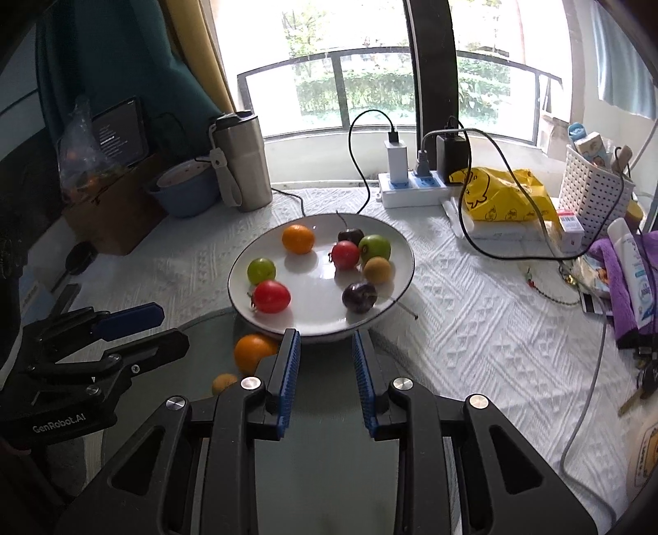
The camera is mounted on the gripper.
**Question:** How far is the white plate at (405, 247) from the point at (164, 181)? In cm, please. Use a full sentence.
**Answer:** Taking depth into account, the white plate at (405, 247) and the point at (164, 181) are 45.8 centimetres apart.

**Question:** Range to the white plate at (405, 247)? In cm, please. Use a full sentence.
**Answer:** The white plate at (405, 247) has a depth from the camera of 23.4 centimetres.

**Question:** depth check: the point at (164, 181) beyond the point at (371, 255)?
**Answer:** yes

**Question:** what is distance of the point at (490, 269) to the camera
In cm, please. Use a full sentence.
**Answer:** From where the picture was taken, the point at (490, 269) is about 22.6 centimetres away.

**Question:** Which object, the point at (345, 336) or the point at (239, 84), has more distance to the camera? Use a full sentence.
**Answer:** Looking at the point at (345, 336) and the point at (239, 84), the one further back is the point at (239, 84).

